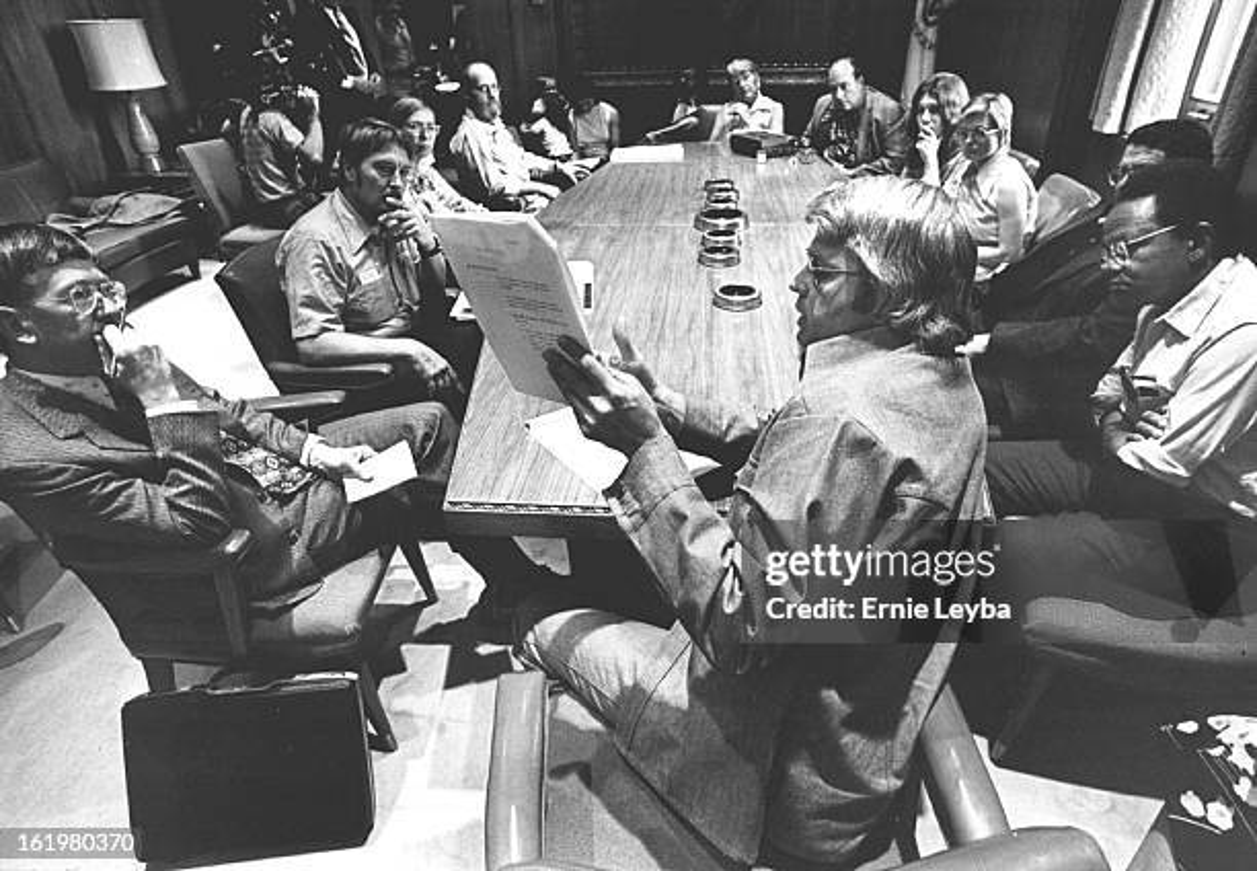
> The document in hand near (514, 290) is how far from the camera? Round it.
The depth is 1.2 metres.
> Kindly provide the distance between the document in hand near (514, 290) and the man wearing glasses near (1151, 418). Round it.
Roughly 1.2 metres in a straight line.
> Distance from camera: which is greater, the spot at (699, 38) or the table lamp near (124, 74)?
The spot at (699, 38) is further away.
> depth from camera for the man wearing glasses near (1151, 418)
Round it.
Its depth is about 1.6 metres.
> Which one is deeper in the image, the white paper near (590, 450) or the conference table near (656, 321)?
Farther: the conference table
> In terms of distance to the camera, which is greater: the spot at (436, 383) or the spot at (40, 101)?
The farther one is the spot at (40, 101).
